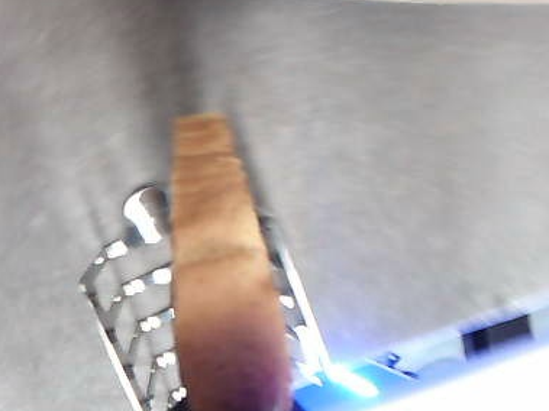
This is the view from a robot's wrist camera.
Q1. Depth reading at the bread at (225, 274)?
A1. Maybe 4.1 inches.

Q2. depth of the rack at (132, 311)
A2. The depth is 11.7 inches.

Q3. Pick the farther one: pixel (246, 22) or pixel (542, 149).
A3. Pixel (542, 149) lies farther out.

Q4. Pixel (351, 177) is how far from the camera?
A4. 12.7 inches from the camera.

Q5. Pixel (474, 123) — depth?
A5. Pixel (474, 123) sits about 13.4 inches away.

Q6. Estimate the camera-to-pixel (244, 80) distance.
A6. Close to 12.0 inches.

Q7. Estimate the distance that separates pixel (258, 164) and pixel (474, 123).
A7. Straight line: 4.4 inches.

